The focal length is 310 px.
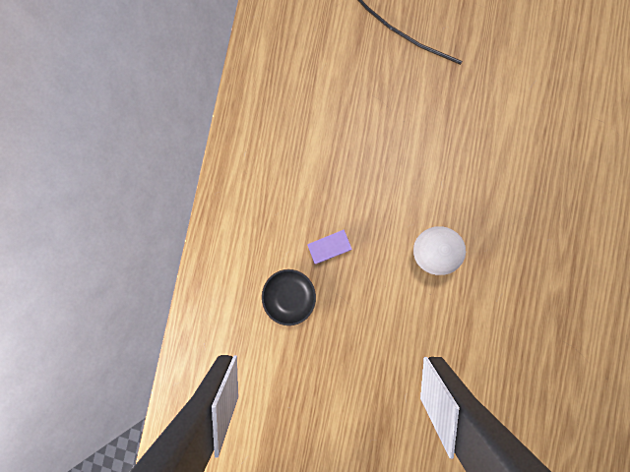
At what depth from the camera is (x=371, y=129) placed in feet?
1.514

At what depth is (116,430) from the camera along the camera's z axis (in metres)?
0.836

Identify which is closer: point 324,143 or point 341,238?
point 341,238

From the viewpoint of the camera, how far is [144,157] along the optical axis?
2.487 feet

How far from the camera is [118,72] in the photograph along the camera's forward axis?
2.122 feet

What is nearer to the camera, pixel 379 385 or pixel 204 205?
pixel 379 385

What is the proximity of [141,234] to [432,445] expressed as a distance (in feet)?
2.496

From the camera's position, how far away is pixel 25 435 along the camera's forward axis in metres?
0.590

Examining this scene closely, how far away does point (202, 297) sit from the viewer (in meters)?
0.478

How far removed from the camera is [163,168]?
0.833 metres

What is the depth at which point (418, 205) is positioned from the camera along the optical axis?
441 millimetres

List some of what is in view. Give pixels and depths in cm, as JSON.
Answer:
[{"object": "ball", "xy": [439, 251], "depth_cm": 37.2}, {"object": "block", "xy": [329, 247], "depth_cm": 43.9}, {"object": "bowl", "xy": [288, 297], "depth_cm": 45.3}]

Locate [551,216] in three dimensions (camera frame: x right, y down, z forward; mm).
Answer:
(312, -25, 413)

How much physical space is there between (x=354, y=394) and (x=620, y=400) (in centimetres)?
32.2

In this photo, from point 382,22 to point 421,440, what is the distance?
0.594 m

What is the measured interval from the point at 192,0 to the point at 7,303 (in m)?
0.815

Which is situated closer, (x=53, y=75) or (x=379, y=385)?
(x=379, y=385)

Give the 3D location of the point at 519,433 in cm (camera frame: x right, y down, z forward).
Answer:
(25.8, 24.9, 39.6)
